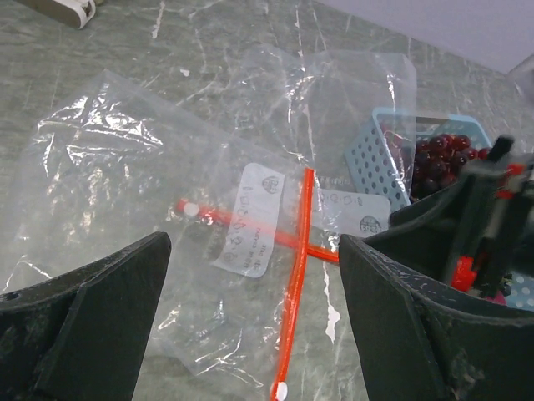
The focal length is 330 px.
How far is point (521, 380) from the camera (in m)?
0.04
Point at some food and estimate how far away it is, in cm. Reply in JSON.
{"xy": [442, 154], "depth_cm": 39.0}
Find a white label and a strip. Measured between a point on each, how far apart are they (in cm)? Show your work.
White label: pixel (249, 246), depth ≈ 35.7 cm
Strip: pixel (304, 210), depth ≈ 39.9 cm
Offset in the image plane ≈ 7.6 cm
Depth offset = 39.9 - 35.7 = 4.2 cm
Total distance = √(offset in the image plane² + depth offset²) = √(7.6² + 4.2²) = 8.7 cm
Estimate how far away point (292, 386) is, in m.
0.31
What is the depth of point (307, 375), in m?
0.32
